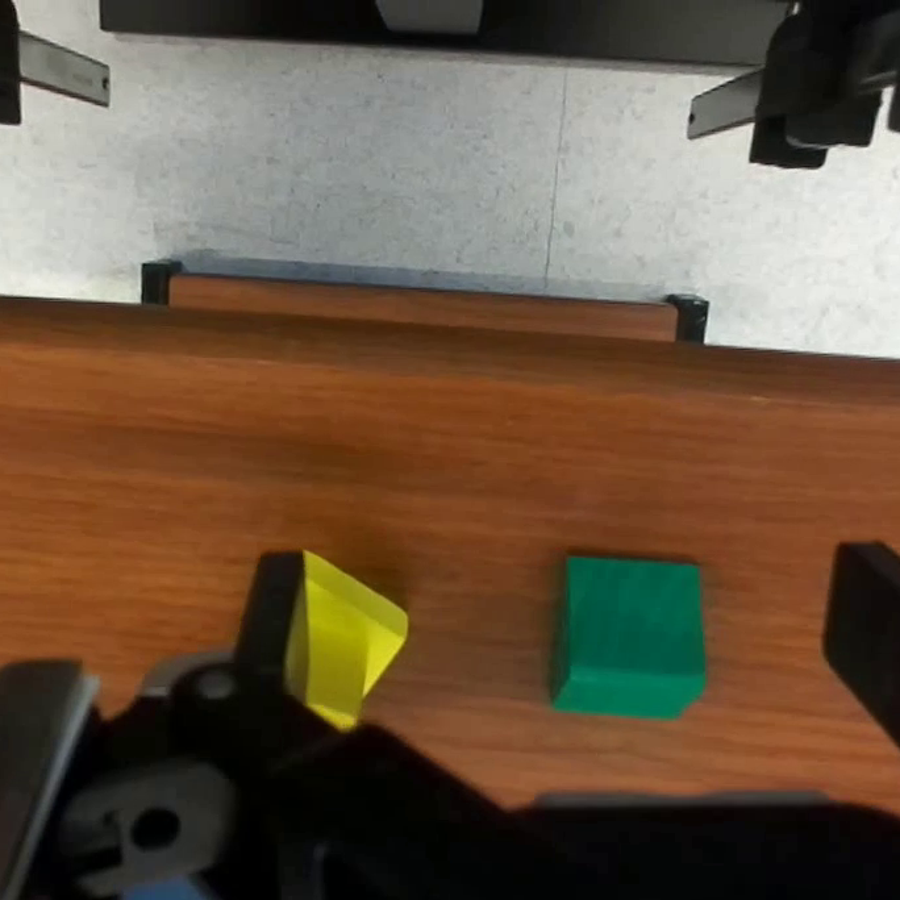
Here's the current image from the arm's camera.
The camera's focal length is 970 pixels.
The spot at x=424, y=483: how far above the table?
about 0.0in
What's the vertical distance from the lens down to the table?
about 8.2in
